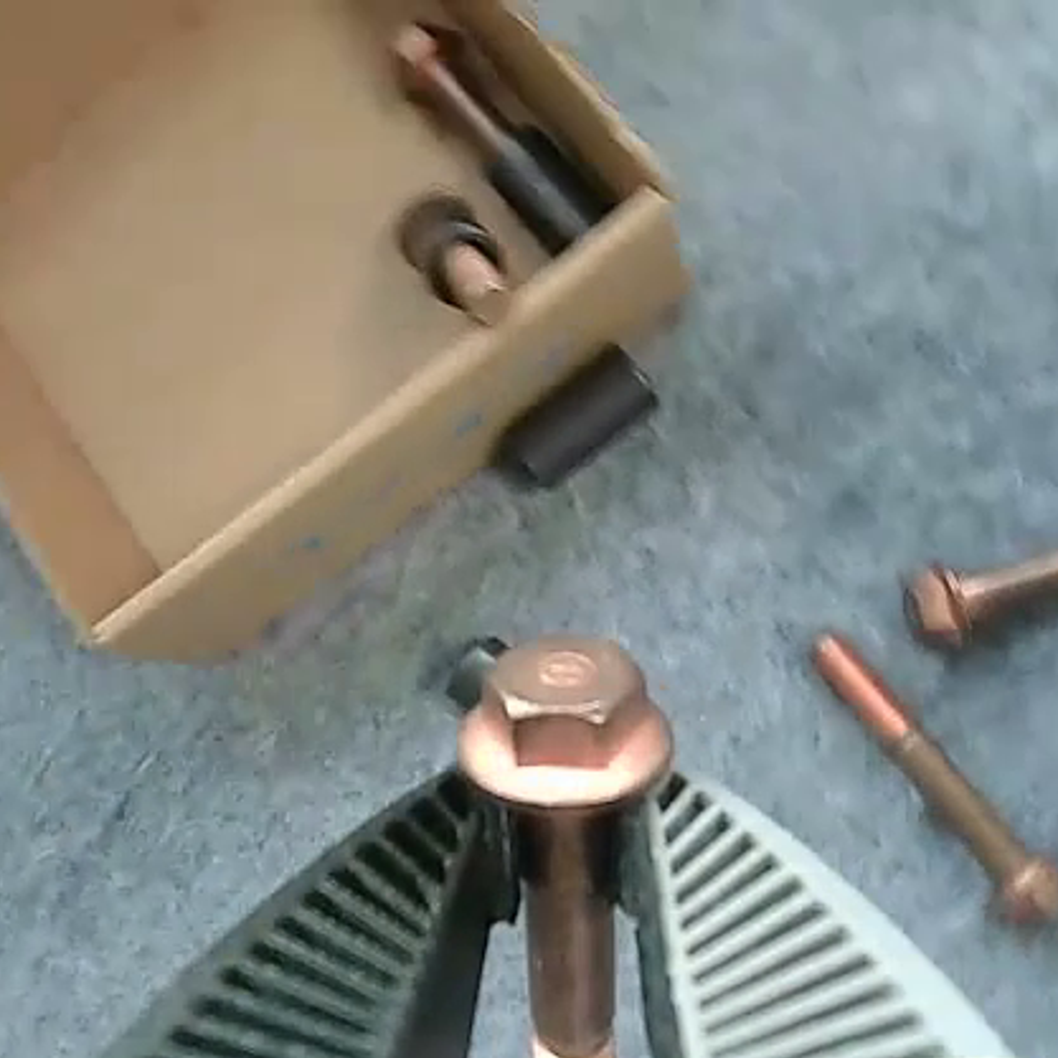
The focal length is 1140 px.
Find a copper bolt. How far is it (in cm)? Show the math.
Location: (1031, 886)
Edge pixels: (817, 640), (1056, 919)
Span in the image = √((1056 − 817)² + (919 − 640)²) = 367 px
Actual span ≈ 7.7 cm
Distance = focal length × actual span ÷ span in the image = 1140 × 7.7 ÷ 367 = 23.9 cm
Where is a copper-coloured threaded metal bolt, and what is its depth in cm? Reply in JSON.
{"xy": [564, 737], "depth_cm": 11.4}
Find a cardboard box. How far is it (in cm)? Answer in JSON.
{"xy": [107, 214], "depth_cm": 30.7}
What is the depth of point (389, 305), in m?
0.29
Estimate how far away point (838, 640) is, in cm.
25.9
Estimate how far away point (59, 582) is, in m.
0.24
